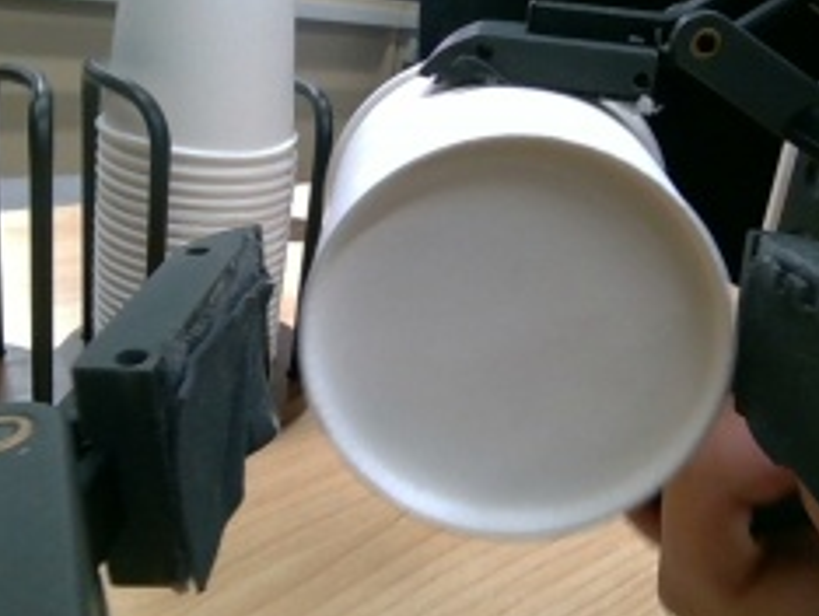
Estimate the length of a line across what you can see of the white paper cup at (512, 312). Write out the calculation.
Physical span ≈ 4.9 cm
Opposite edges: (317, 265), (728, 365)
Span in pixels = √((728 − 317)² + (365 − 265)²) = 423 px
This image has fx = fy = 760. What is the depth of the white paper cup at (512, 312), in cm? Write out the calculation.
Distance = focal length × physical span ÷ span in pixels = 760 × 4.9 ÷ 423 = 8.8 cm
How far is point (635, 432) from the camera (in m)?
0.09
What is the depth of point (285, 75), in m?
0.28
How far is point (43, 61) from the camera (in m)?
1.44
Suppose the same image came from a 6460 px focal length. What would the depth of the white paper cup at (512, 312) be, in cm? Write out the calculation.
Distance = focal length × physical span ÷ span in pixels = 6460 × 4.9 ÷ 423 = 74.8 cm
